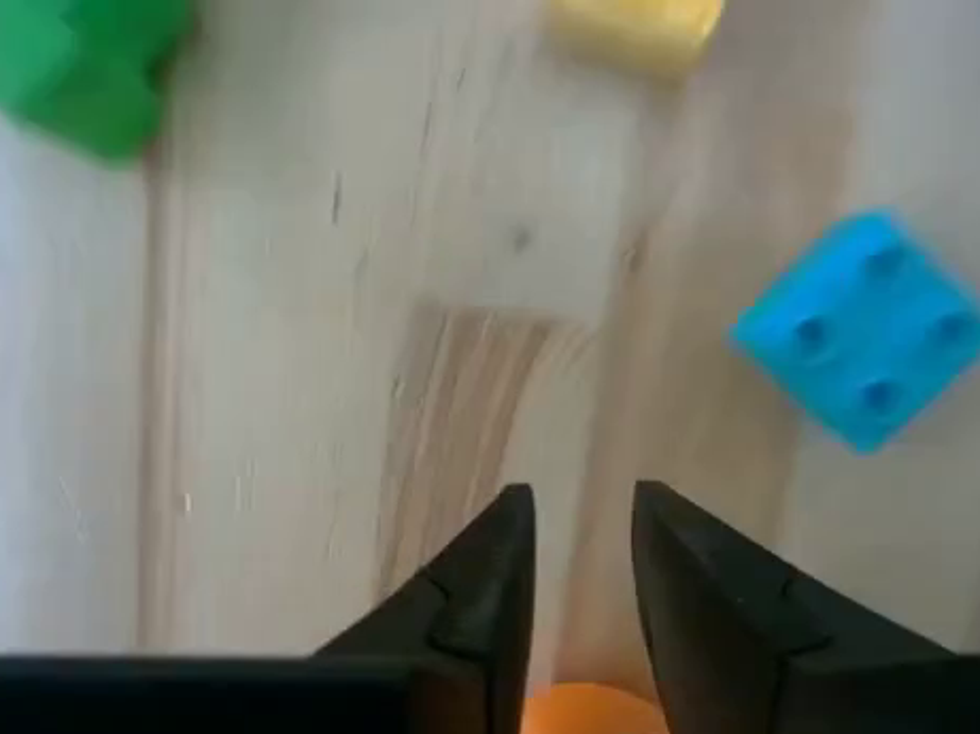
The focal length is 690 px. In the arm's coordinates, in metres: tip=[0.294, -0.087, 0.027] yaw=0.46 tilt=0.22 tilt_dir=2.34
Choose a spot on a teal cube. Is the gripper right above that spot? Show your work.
Teal cube: at (868, 328)
Spot straight below the gripper: (583, 452)
Offset right in the image: about 0.050 m
Offset up in the image: about 0.028 m
Image right, in the arm's axes = (cos(yaw), sin(yaw)) = (cos(0.46), sin(0.46)) = (0.896, 0.444)
Image up, in the arm's axes = (-sin(yaw), cos(yaw)) = (-0.444, 0.896)
Move = offset right * image right + offset up * image up = 0.050 * (0.896, 0.444) + 0.028 * (-0.444, 0.896) = (0.032, 0.047) m
New position = tip + move = (0.294, -0.087) + (0.032, 0.047) = (0.326, -0.040) m
Distance to move = sqrt(0.032^2 + 0.047^2) = 0.057 m
Lined up (within 0.02 m)? 0.057 >= 0.02, so no
